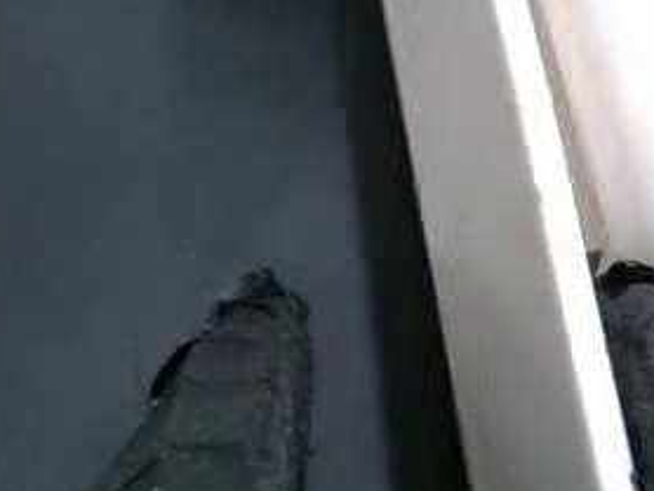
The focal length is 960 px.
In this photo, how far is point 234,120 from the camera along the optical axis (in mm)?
145

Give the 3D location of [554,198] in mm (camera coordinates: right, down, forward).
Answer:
(18, -4, 77)

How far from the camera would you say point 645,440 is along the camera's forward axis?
0.256 feet

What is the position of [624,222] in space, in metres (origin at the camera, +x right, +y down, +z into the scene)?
(0.030, -0.002, 0.096)

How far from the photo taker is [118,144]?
0.14 meters

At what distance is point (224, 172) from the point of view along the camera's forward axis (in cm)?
14.1

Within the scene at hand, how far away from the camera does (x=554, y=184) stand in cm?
7.7

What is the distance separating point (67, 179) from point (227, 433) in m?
0.08

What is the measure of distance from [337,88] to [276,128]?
12mm

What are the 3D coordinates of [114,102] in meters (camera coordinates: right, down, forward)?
(-0.032, -0.021, 0.143)

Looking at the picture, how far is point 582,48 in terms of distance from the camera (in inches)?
3.85

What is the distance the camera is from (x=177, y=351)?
0.12 m

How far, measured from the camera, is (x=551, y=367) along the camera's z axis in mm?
76

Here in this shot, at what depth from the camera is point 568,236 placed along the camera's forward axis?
2.93 inches
